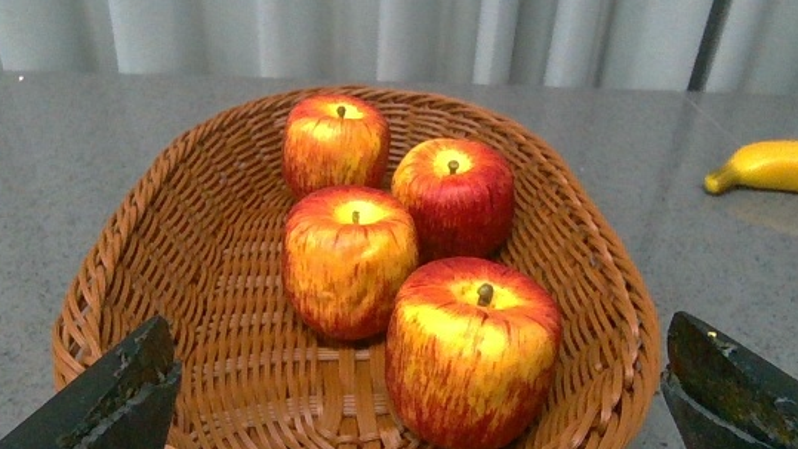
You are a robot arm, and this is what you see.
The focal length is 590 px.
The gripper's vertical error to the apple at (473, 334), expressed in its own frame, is 7 cm down.
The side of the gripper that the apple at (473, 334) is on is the right.
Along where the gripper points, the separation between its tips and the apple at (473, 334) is 7 cm.
